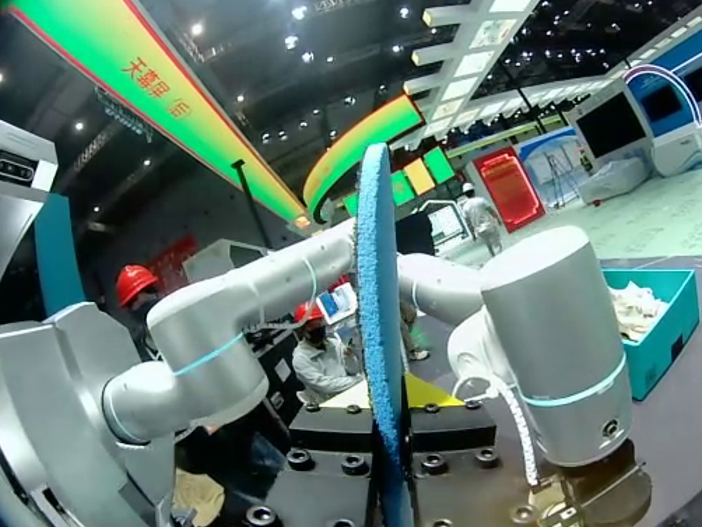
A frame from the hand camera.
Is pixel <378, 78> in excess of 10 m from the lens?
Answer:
No.
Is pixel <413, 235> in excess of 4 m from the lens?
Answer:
Yes.
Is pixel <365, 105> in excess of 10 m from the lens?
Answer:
No.
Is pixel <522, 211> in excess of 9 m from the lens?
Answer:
No.
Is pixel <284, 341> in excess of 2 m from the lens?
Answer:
Yes.
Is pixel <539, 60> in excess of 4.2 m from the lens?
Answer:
Yes.
